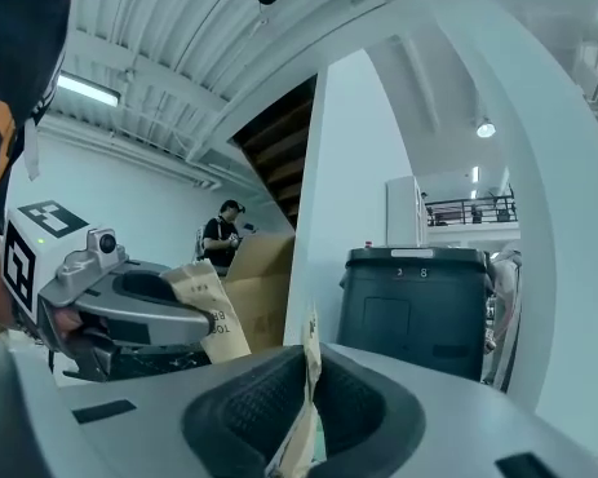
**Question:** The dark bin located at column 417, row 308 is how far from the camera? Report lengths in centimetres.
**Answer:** 54.0 cm

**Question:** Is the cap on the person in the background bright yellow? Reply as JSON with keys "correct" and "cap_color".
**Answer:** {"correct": false, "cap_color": "black"}

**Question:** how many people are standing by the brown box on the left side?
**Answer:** Just one

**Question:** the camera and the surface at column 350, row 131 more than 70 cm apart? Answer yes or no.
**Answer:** yes

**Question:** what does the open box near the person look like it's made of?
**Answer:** It looks like it's made of cardboard.

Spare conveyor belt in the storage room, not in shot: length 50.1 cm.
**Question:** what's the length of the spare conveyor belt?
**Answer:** 50.1 cm

